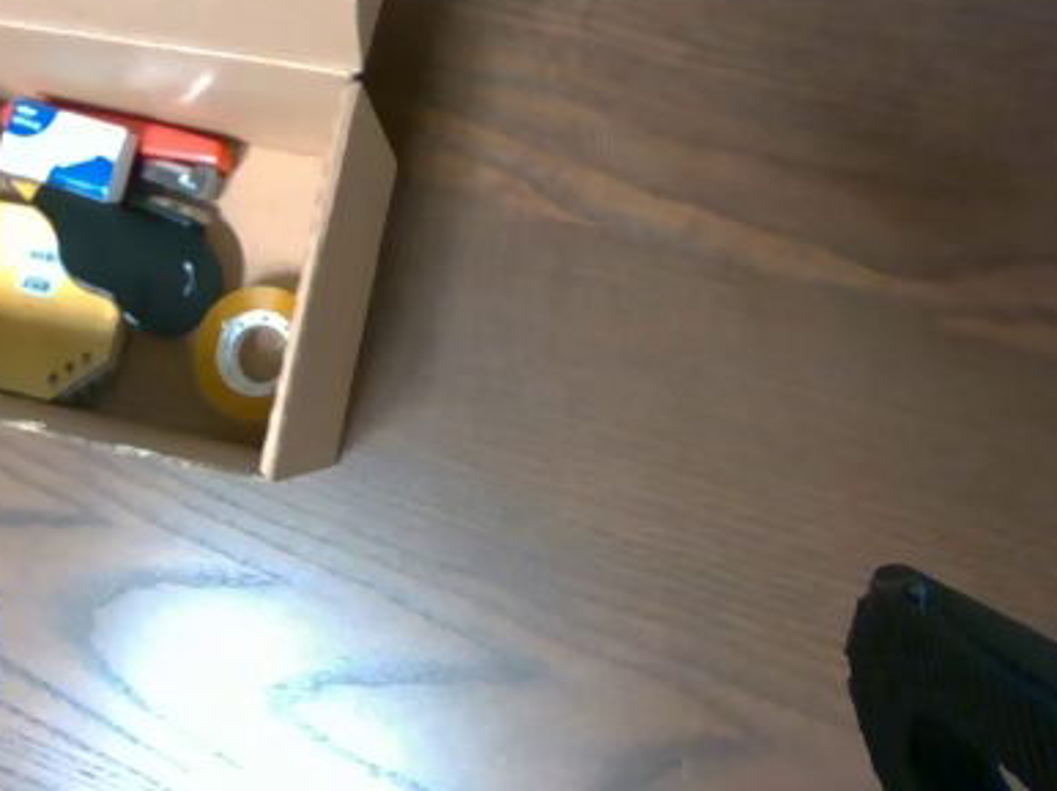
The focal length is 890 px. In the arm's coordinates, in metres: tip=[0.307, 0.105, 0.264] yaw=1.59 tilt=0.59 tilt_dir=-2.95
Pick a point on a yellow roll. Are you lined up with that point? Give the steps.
Yellow roll: at (258, 307)
Where the gripper would land: (492, 504)
Error right in the picture ~ -0.094 m
Error up in the picture ~ 0.080 m
Picture right, in the arm's axes = (cos(yaw), sin(yaw)) = (cos(1.59), sin(1.59)) = (-0.019, 1.000)
Picture up, in the arm's axes = (-sin(yaw), cos(yaw)) = (-1.000, -0.019)
Move = error right * picture right + error up * picture up = -0.094 * (-0.019, 1.000) + 0.080 * (-1.000, -0.019) = (-0.078, -0.096) m
New position = tip + move = (0.307, 0.105) + (-0.078, -0.096) = (0.229, 0.009) m
Length of the move = sqrt((-0.078)**2 + (-0.096)**2) = 0.124 m
Lined up (within 0.02 m)? 0.124 >= 0.02, so no
